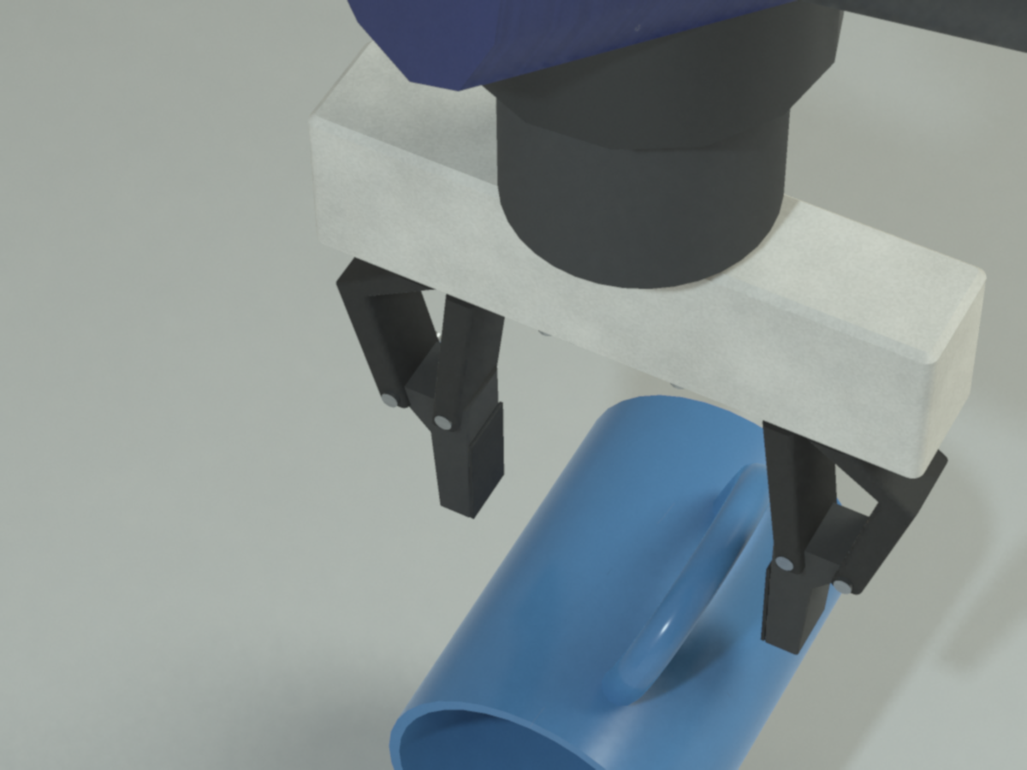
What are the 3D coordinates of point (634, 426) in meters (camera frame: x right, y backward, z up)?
(0.032, -0.935, -0.011)

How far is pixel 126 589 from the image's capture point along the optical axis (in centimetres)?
107.6

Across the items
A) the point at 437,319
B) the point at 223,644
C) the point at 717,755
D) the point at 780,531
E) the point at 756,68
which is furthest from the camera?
the point at 437,319

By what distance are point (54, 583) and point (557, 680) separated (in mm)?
250

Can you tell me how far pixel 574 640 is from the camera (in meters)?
0.89

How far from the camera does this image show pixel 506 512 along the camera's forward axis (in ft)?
3.63

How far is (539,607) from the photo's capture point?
2.935 ft

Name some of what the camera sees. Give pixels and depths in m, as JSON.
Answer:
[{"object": "mug", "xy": [620, 613], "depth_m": 0.891}]

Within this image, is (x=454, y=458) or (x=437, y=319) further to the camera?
(x=437, y=319)

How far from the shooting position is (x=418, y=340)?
0.88 m

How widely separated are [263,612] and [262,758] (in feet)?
0.21

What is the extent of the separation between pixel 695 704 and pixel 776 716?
0.15m

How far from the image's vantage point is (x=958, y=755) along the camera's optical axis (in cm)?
101.8

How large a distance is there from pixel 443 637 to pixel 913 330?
32.0cm

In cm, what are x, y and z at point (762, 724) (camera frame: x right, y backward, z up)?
(6.4, -92.3, -8.7)

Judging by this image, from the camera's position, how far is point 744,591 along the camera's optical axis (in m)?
0.91

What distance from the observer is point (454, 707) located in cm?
88.2

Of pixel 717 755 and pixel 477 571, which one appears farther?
pixel 477 571
